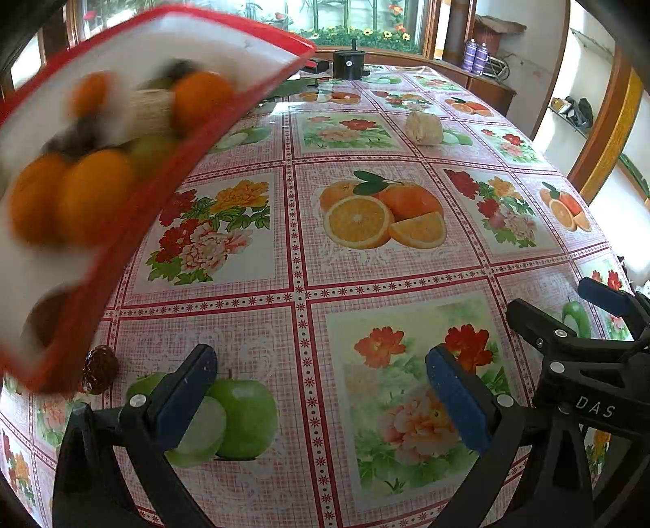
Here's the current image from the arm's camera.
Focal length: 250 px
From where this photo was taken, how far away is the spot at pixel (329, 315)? approx. 123 mm
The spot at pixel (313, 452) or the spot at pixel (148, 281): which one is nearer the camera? the spot at pixel (313, 452)
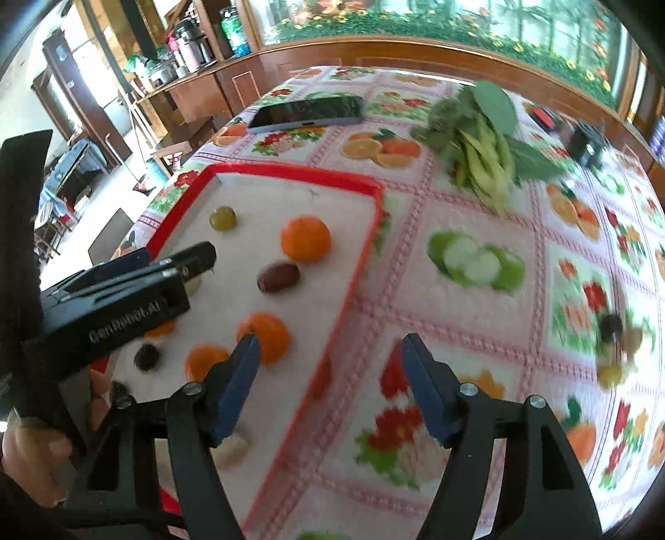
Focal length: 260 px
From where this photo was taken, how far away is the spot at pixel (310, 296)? approx. 184 mm
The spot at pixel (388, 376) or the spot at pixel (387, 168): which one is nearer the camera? the spot at pixel (388, 376)
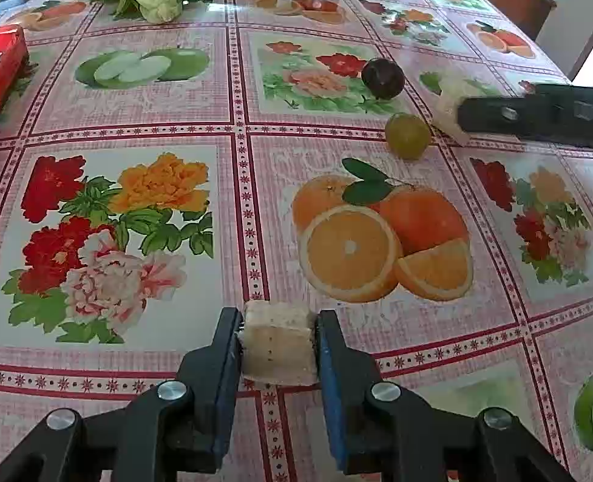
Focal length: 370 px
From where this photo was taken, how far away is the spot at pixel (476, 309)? approx. 152 mm
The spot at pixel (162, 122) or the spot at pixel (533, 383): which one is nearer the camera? the spot at pixel (533, 383)
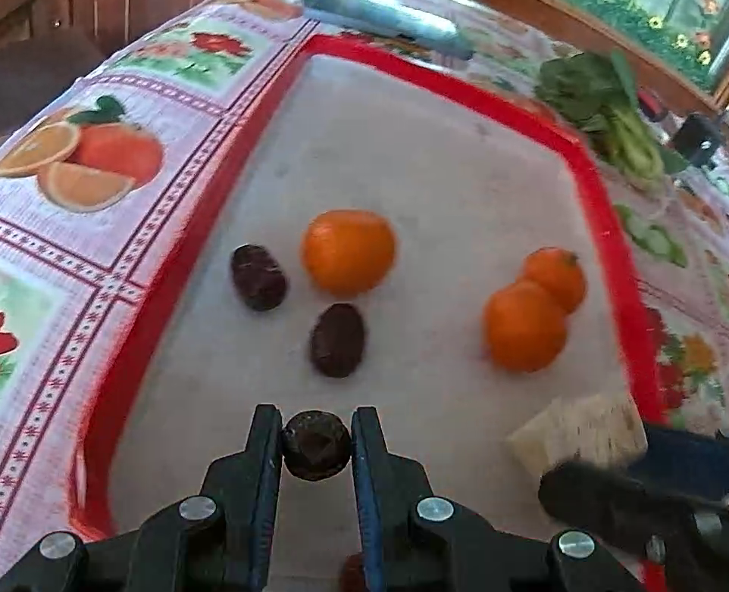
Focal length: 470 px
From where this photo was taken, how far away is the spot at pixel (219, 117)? approx. 228 mm
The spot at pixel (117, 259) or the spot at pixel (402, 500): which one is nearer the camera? the spot at pixel (402, 500)
